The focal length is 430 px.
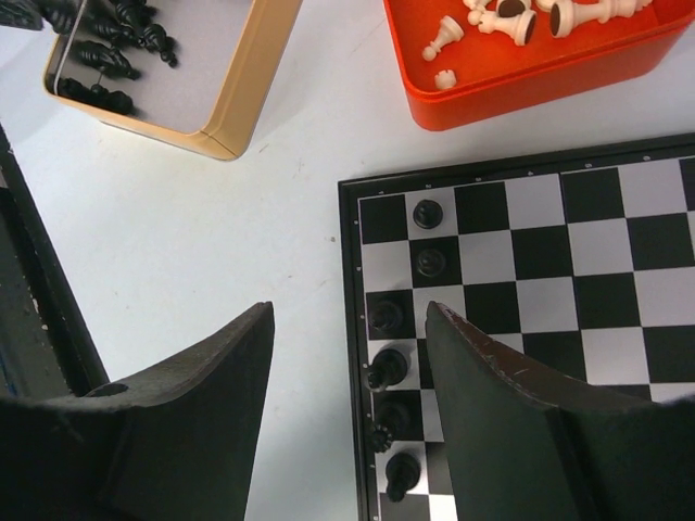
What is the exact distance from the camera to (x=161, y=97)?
0.399 meters

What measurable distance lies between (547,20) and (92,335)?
0.473 m

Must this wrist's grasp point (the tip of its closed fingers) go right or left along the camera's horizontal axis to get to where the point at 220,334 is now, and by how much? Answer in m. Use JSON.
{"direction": "left", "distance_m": 0.033}

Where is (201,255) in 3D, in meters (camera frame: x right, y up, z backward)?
(-0.133, 0.007, -0.375)

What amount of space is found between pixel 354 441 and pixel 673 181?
27.6 cm

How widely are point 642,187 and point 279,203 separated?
0.266m

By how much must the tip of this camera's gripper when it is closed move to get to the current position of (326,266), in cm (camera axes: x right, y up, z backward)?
(-2.0, 1.4, -19.5)

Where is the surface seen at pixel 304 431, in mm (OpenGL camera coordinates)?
(-38, -134, -336)

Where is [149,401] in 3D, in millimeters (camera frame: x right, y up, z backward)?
(-32, -22, -66)

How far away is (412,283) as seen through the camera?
1.003 ft

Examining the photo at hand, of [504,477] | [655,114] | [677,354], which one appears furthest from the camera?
[655,114]

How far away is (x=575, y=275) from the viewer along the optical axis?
10.98 inches

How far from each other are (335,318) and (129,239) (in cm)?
21.5

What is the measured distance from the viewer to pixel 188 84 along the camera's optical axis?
1.288 ft

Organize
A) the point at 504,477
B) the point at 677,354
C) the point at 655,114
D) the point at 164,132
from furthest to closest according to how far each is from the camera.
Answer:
the point at 164,132
the point at 655,114
the point at 677,354
the point at 504,477

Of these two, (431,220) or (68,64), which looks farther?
(68,64)

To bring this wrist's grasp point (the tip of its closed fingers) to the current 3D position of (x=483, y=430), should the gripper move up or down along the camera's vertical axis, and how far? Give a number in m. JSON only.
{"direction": "down", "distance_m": 0.017}

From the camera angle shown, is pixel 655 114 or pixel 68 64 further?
pixel 68 64

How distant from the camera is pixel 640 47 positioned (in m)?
0.261

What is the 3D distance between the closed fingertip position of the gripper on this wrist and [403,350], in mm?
164

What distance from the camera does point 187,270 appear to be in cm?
37.7

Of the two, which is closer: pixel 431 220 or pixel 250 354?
pixel 250 354

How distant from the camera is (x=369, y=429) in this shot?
30.3 centimetres

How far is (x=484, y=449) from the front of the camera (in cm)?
8.5

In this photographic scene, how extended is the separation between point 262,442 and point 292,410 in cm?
3.8

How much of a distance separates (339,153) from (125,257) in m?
0.224

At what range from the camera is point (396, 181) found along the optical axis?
0.316 m
